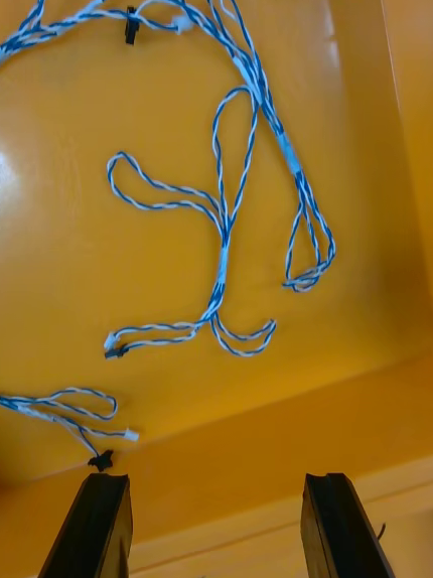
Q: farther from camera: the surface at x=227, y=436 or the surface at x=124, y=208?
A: surface at x=227, y=436
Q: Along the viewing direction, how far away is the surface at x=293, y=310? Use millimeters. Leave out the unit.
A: 217
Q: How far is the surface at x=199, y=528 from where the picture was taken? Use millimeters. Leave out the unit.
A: 182
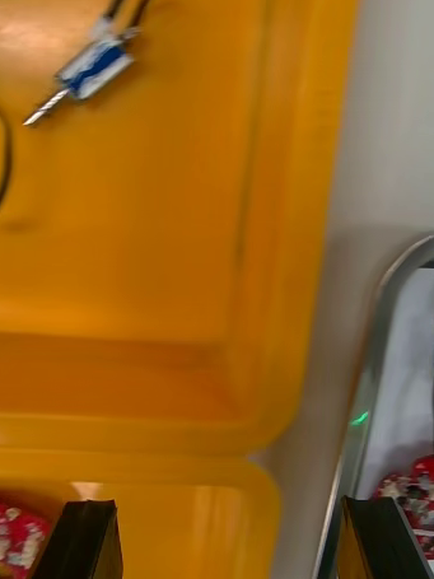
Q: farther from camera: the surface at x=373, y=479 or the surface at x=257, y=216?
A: surface at x=373, y=479
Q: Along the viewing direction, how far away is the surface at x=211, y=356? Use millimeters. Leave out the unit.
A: 250
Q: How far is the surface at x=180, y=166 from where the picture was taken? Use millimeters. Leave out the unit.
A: 232
